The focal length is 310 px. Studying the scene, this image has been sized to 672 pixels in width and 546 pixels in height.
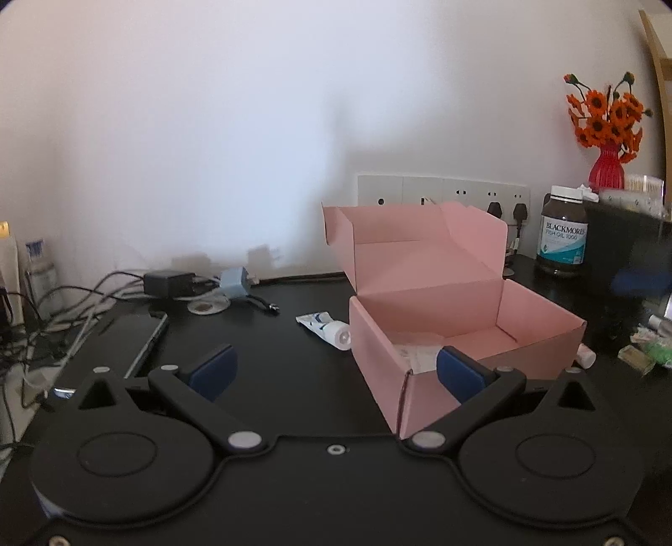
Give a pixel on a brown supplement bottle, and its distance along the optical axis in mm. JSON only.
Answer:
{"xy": [563, 231], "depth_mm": 437}

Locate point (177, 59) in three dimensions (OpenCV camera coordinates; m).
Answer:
(-0.248, -0.335, 0.357)

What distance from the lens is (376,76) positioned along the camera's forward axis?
45.2cm

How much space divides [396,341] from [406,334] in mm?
18

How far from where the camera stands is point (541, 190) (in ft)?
2.02

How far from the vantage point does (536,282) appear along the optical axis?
17.61 inches

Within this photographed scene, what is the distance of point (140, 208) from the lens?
41.3 centimetres

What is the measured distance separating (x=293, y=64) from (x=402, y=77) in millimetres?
191

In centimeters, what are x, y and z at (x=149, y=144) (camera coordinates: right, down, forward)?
(-28.7, -19.9, 38.8)

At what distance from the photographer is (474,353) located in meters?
0.27

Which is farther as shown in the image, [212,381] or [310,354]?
[310,354]

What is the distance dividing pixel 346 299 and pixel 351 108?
0.30 metres

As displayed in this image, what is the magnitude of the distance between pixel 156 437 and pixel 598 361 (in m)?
0.36

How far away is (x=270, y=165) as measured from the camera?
1.491ft

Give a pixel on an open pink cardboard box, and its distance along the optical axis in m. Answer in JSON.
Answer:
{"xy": [462, 318], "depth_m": 0.296}

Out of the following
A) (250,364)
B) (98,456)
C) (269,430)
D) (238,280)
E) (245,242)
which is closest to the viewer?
(98,456)

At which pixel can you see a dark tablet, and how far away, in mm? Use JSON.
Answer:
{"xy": [138, 340], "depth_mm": 262}

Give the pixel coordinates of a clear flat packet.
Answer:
(413, 353)

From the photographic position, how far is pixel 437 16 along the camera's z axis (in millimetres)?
434

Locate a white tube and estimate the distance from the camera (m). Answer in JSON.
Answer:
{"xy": [327, 329], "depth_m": 0.290}

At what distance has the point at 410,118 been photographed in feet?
1.61

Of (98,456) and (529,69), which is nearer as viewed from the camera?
(98,456)
